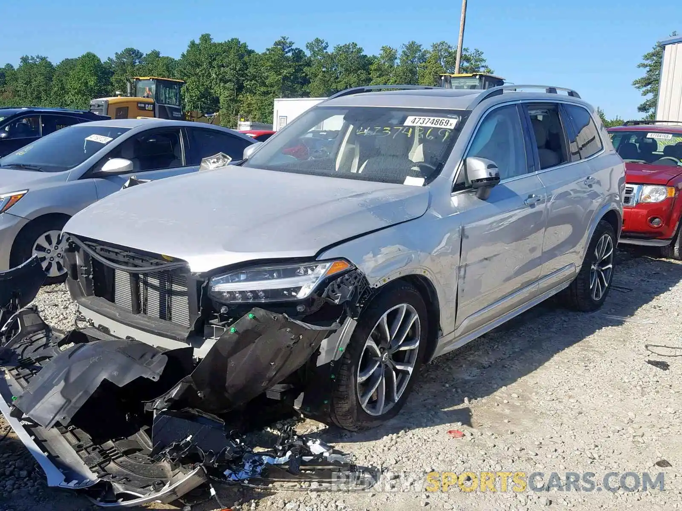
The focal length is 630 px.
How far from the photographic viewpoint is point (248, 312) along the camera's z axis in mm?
2873

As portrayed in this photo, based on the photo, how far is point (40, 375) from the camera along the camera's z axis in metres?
2.94

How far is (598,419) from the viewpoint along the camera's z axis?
3.96m

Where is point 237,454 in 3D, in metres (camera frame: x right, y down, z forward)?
(-0.46, 0.88, 2.78)

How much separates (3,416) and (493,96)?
149 inches

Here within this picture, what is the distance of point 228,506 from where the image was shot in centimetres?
290

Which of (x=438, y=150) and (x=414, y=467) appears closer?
(x=414, y=467)

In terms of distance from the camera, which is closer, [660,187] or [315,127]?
[315,127]

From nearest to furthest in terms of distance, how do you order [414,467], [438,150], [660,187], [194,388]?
[194,388], [414,467], [438,150], [660,187]

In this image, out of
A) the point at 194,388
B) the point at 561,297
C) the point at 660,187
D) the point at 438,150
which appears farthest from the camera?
the point at 660,187

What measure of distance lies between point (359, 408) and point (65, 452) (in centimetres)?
144

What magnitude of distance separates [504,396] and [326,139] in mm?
2185

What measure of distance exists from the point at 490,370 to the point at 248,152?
2.51m

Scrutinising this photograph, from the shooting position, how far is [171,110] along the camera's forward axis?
93.6 ft

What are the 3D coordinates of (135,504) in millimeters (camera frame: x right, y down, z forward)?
(-831, 1007, 2545)

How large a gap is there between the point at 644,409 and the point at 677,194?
16.5 ft

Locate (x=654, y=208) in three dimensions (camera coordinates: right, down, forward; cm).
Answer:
(406, -61, 814)

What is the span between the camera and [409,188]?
378 centimetres

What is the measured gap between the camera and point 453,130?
416 centimetres

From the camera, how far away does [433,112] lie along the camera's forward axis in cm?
436

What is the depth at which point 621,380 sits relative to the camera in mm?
4590

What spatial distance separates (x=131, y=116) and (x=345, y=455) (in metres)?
26.0
